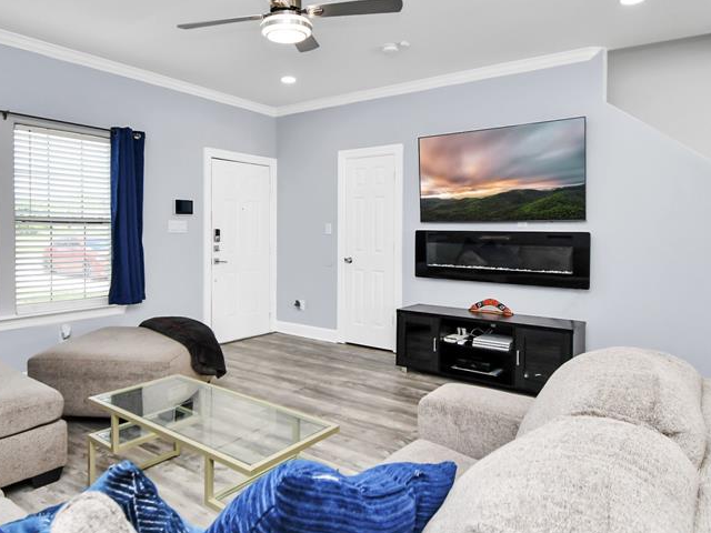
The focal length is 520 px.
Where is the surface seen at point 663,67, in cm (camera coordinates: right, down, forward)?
(271, -178, 466)

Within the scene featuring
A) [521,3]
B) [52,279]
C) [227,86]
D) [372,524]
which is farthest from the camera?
[227,86]

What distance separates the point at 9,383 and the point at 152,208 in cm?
247

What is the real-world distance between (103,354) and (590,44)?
4.26 m

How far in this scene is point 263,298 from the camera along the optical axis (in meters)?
6.04

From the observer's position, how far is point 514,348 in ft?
13.8

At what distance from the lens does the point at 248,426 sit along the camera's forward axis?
2.40m

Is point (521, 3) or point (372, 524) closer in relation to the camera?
point (372, 524)

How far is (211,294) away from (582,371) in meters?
4.40

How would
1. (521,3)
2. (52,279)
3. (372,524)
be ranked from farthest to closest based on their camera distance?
1. (52,279)
2. (521,3)
3. (372,524)

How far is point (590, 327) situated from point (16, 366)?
453cm

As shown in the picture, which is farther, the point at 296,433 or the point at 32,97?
the point at 32,97

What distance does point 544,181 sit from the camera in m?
4.43

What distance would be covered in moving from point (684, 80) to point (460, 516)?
5061 mm

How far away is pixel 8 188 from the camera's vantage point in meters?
3.73

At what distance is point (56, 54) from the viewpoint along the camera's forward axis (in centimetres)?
392

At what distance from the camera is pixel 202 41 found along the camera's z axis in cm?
380

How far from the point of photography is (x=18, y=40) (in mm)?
3665

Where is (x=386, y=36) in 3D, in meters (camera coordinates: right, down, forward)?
(0.22, -1.72, 3.77)

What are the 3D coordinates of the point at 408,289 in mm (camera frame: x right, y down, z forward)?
(509, 213, 5207)

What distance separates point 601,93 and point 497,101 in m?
0.83

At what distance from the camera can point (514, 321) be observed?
4.29 metres

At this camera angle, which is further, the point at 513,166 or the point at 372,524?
the point at 513,166
